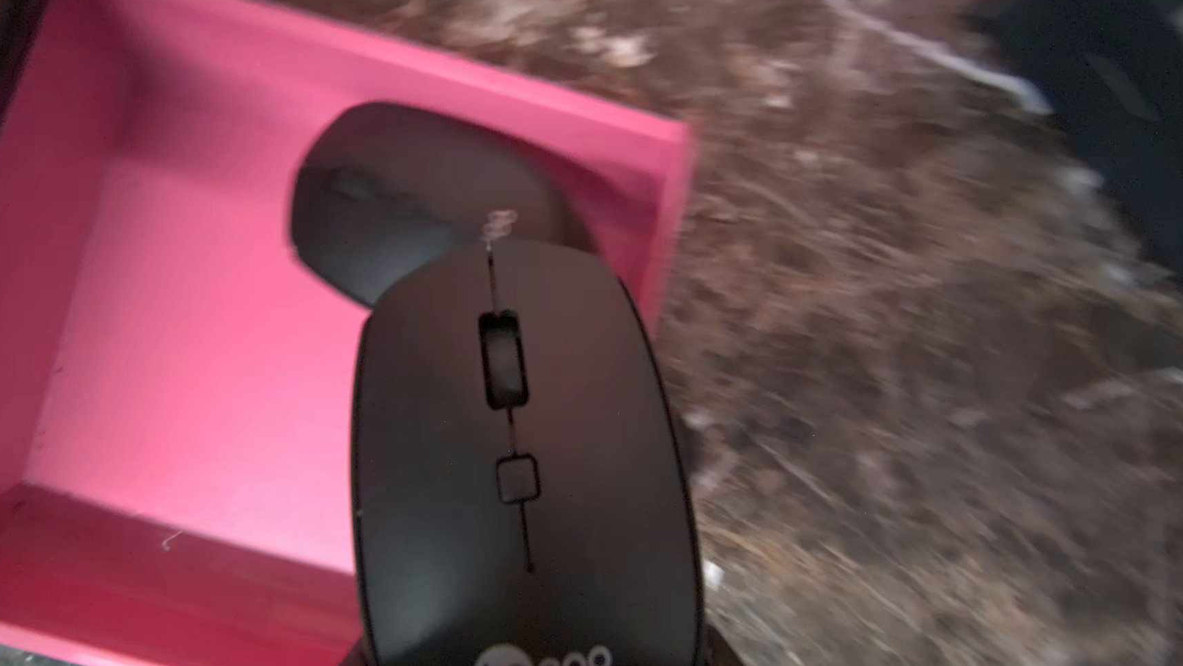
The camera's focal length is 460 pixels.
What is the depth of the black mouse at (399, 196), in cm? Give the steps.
Real size ≈ 8.4 cm
Edge pixels: (291, 224), (552, 158)
Size in pixels = √((552 - 291)² + (224 - 158)²) = 269 px
Depth = focal length × real size / size in pixels = 460 × 8.4 / 269 = 14.4 cm
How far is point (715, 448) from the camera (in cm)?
16.2
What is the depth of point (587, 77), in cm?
16.8
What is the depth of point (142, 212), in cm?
15.6
